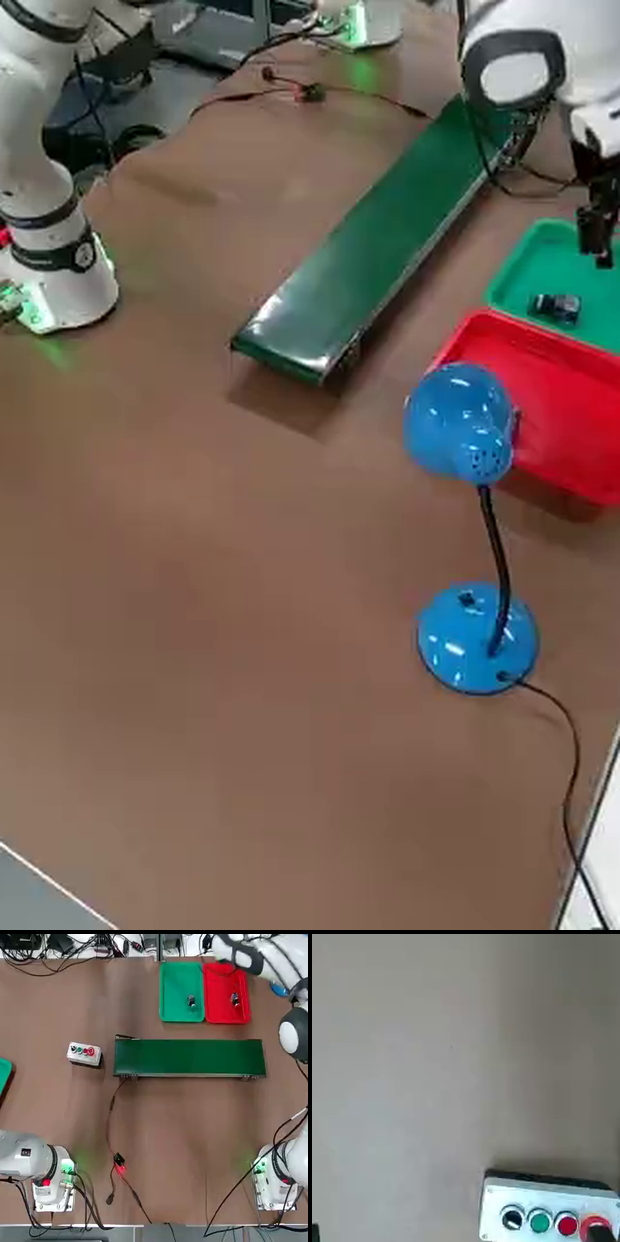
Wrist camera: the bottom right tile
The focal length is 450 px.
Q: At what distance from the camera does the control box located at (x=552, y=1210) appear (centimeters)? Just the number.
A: 54.2
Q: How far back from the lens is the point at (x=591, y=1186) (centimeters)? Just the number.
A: 57.8
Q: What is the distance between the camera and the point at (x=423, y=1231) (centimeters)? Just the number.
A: 61.7
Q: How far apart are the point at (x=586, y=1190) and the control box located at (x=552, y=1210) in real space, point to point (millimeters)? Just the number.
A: 56
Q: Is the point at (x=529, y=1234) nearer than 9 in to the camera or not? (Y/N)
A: N
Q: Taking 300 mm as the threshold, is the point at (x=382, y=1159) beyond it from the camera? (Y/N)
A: Y
